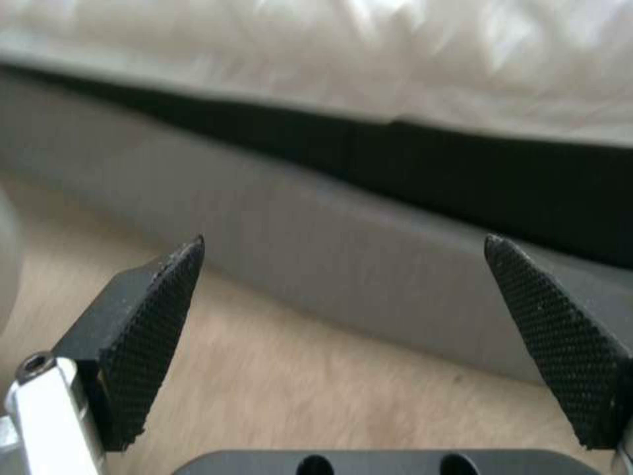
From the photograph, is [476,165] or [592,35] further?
[476,165]

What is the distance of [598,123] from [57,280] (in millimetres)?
792

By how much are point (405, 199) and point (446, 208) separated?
66mm

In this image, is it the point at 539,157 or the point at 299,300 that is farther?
the point at 299,300

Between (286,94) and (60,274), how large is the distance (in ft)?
1.426

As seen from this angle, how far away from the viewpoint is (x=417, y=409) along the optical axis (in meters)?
0.504

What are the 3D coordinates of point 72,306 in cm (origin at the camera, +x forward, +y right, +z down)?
(47.8, -37.5, 7.6)

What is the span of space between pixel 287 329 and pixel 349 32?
1.178 feet

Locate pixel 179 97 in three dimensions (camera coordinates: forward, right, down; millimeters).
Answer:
(483, -215, -162)

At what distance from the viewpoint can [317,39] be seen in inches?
14.68

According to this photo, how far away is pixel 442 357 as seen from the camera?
59.8cm

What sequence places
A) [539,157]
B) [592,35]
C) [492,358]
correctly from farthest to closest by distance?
1. [492,358]
2. [539,157]
3. [592,35]

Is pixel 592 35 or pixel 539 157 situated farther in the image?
pixel 539 157

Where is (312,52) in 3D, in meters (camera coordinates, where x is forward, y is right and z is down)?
(0.381, -0.009, -0.168)

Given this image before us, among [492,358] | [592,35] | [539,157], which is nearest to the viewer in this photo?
[592,35]

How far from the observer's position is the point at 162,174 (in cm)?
55.9

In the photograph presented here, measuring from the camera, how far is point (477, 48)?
14.40 inches

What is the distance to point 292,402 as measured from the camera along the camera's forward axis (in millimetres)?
460

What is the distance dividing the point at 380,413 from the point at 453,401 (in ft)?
0.460

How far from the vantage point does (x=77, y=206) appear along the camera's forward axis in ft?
2.118

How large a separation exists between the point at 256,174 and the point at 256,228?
74mm

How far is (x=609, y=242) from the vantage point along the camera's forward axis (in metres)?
0.512

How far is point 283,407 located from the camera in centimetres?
45.2
